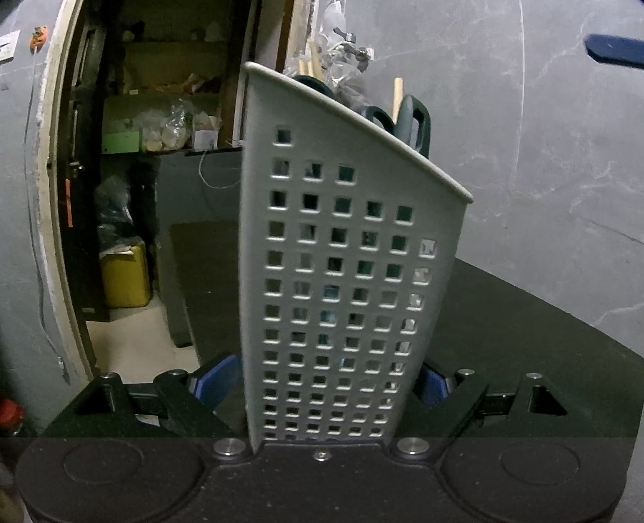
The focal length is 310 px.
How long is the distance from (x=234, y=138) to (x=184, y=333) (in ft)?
4.119

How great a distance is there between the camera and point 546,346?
278 mm

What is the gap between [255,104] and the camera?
86 millimetres

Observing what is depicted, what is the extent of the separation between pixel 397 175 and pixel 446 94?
611 millimetres

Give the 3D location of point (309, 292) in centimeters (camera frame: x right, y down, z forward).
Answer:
(-0.4, 1.1, 10.6)

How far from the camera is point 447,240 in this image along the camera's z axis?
99 mm

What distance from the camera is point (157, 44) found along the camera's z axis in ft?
4.869

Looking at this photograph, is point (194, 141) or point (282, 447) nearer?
point (282, 447)

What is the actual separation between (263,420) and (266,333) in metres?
0.048

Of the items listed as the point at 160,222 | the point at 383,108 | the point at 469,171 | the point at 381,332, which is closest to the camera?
the point at 381,332

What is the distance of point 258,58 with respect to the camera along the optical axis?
152.0 cm

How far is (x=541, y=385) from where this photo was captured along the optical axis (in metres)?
0.075

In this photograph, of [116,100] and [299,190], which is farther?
[116,100]

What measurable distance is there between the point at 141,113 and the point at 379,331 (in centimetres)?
217.7

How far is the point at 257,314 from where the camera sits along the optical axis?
4.28 inches

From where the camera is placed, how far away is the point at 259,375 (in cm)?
11.8

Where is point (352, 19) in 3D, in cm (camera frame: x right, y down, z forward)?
(9.4, -77.8, 77.0)

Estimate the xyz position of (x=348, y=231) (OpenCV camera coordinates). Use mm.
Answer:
(8, -10, 98)

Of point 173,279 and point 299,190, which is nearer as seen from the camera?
point 299,190

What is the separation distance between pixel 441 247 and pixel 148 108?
218.3 centimetres

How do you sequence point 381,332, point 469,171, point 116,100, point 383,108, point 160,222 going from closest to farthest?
1. point 381,332
2. point 469,171
3. point 383,108
4. point 160,222
5. point 116,100

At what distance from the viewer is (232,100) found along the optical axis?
181.2 centimetres

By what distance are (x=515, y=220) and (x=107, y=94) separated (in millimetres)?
2202
